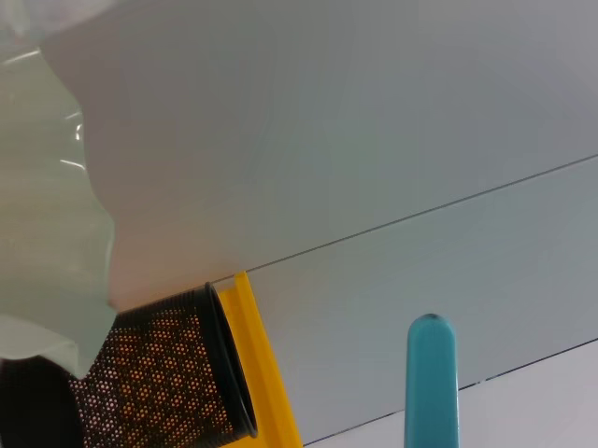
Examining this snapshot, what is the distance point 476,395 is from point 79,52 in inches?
27.58

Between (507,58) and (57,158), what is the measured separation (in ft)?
1.093

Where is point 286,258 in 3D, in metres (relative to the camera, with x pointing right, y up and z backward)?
(-0.006, -0.029, -0.525)

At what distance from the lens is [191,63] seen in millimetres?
373

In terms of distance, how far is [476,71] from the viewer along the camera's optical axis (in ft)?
1.447

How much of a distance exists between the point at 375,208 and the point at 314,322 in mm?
161

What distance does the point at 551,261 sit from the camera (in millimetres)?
658

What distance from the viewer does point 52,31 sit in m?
0.337

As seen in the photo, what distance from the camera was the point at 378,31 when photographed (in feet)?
1.295

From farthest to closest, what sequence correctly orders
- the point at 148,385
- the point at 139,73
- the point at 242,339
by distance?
1. the point at 242,339
2. the point at 139,73
3. the point at 148,385

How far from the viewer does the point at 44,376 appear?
0.258 m

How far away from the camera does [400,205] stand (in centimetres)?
52.0

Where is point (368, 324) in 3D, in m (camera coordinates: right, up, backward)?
(0.085, -0.111, -0.642)

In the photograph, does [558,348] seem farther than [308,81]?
Yes

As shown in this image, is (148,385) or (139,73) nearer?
(148,385)

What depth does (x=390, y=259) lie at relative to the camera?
570 millimetres

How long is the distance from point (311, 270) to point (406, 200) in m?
0.112

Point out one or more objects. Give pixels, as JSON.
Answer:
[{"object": "mesh holder", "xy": [169, 372]}]
